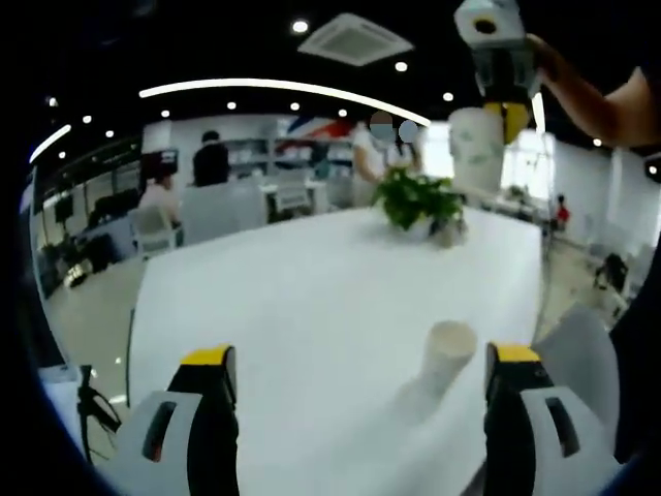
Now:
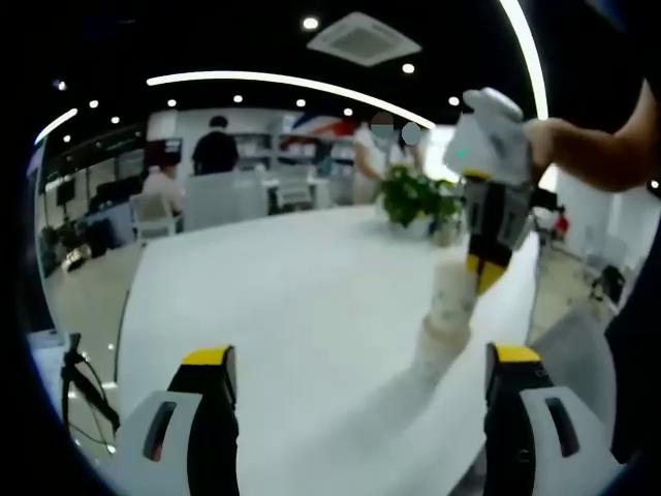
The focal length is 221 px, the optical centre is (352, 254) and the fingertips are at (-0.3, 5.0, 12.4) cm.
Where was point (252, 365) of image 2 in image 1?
[256, 373]
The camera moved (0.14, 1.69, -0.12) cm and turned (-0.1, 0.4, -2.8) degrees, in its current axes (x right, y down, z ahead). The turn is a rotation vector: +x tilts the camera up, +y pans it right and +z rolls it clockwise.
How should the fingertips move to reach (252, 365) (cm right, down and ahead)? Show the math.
Same point in image 1: (256, 373)
Lens distortion: too large to triangulate
Estimated depth ~ 29.3 cm
Right of the camera ~ -16.0 cm
Down from the camera ~ 17.7 cm
Offset = (right, down, depth) - fingertips = (-16.0, 17.7, 29.3) - (-0.3, 5.0, 12.4) = (-15.7, 12.7, 16.9) cm
Between the fingers? no
